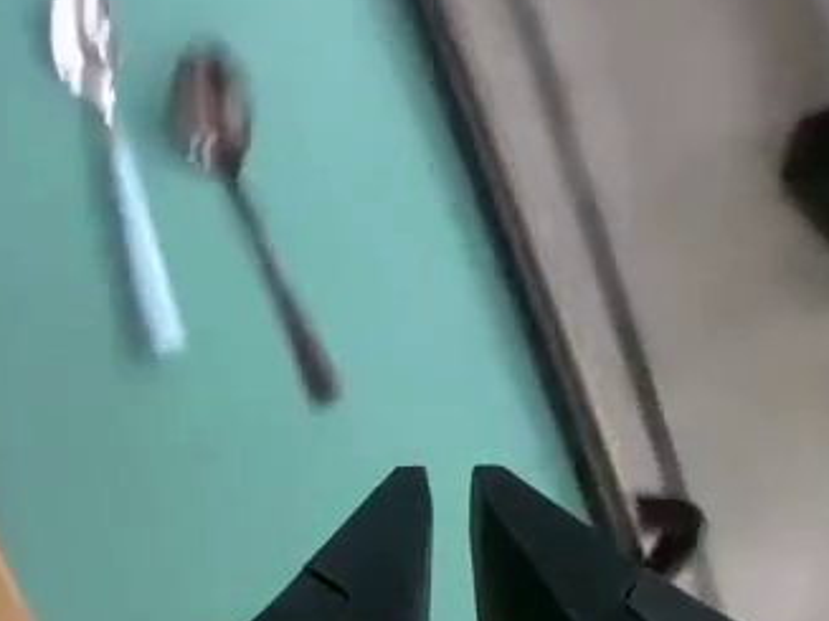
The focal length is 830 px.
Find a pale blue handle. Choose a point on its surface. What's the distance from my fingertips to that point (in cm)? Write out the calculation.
Where the fingertips would meet: at (474, 515), depth ≈ 10.9 cm
Pale blue handle: at (148, 264), depth ≈ 35.5 cm
Forward = object depth - fingertip depth = 35.5 - 10.9 = 24.6 cm
Right of the fingertips ≈ -11.6 cm
Down from the fingertips ≈ -6.6 cm
Total distance = √(forward² + right² + down²) = √(24.6² + (-11.6)² + (-6.6)²) = 28.0 cm
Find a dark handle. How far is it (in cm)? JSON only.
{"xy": [310, 353], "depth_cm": 40.4}
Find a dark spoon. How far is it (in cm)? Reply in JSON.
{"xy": [209, 82], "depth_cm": 36.7}
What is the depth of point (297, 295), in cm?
40.3
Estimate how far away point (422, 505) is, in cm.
9.1
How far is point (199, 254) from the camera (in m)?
0.37
